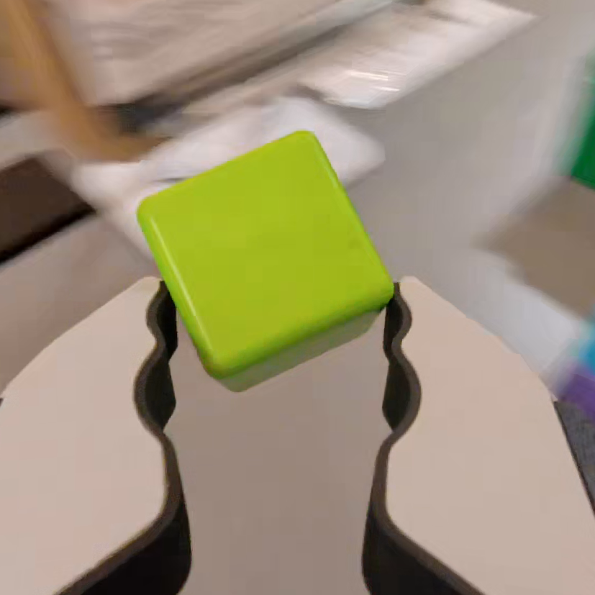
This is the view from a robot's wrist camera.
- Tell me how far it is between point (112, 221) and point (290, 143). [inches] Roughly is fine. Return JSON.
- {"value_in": 16}
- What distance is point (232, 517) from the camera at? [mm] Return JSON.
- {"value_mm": 337}
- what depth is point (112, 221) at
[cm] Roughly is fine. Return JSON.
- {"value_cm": 49}
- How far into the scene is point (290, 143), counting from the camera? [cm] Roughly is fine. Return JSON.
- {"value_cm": 13}
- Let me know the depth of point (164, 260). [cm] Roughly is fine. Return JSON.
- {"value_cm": 12}
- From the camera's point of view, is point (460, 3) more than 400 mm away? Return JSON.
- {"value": true}
